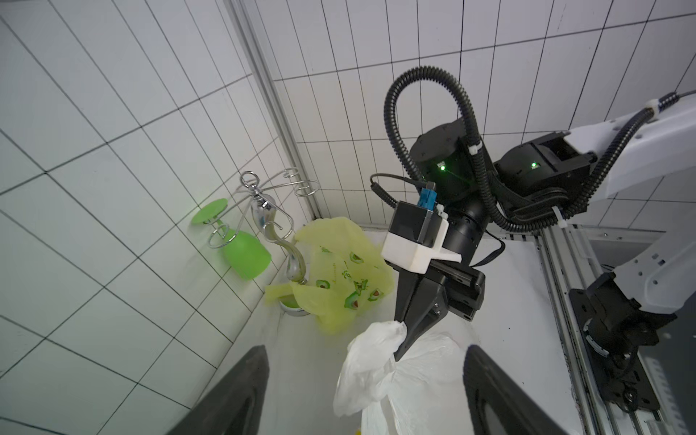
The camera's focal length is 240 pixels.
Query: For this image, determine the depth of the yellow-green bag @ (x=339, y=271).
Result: 57.7 cm.
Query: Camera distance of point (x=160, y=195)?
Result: 44.3 cm.
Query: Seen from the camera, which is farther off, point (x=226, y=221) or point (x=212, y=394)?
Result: Point (x=226, y=221).
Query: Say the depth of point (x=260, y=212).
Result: 48.6 cm.
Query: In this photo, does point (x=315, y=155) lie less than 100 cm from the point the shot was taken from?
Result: Yep.
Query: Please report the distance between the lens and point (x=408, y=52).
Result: 50.1 cm.
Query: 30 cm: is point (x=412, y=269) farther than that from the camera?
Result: Nope.
